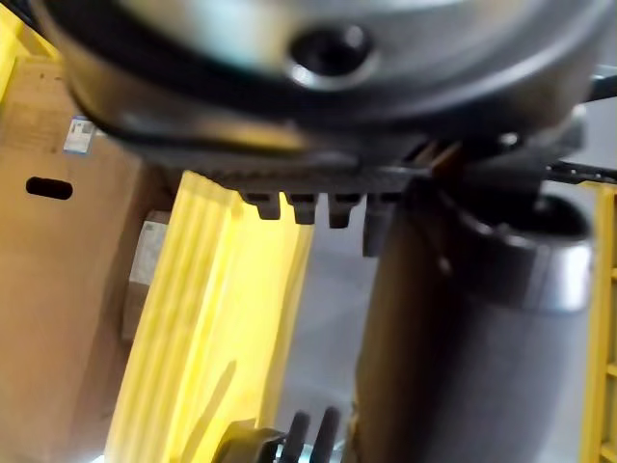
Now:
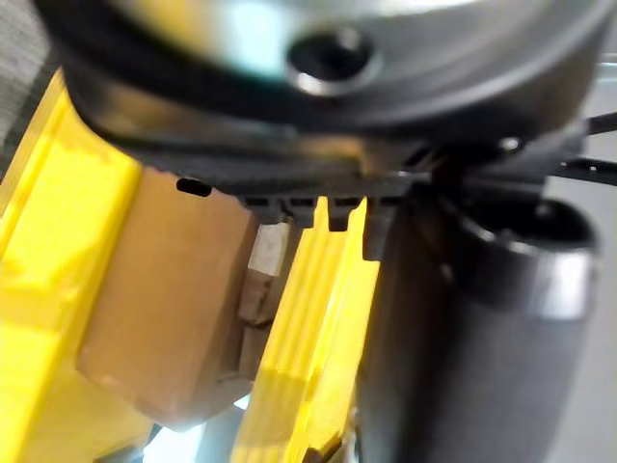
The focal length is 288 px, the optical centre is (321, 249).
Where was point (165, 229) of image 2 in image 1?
[17, 242]
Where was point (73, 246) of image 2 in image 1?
out of view
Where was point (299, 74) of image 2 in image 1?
moved
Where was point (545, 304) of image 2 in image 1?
moved
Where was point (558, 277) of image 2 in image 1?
moved
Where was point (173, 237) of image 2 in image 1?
[28, 252]
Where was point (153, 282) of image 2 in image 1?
[8, 308]
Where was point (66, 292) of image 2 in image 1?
out of view
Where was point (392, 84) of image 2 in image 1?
moved
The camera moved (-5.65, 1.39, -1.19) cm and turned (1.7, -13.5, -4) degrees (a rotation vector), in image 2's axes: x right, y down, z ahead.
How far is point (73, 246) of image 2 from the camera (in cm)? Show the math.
Same point in image 1: out of view, so can't triangulate
Depth ≈ 55.1 cm
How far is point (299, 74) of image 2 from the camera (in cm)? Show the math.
Same point in image 1: it moved, so can't triangulate
Depth ≈ 4.2 cm
